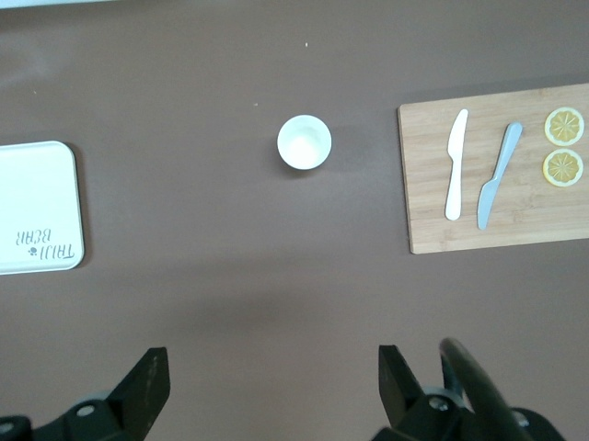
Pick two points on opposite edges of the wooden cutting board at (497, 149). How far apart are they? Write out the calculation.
Physical span ≈ 23.6 cm
Edges: (492, 94), (506, 244)
Span in the image = sqrt((506 - 492)^2 + (244 - 94)^2) = 151 px
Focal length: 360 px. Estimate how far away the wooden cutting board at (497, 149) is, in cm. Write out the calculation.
Distance from the camera = focal length * physical span / span in the image = 360 * 23.6 / 151 = 56.3 cm
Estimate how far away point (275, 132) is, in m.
0.58
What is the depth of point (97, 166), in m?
0.60
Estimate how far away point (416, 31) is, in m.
0.57
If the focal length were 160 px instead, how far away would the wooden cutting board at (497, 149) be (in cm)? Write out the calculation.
Distance from the camera = focal length * physical span / span in the image = 160 * 23.6 / 151 = 25.0 cm
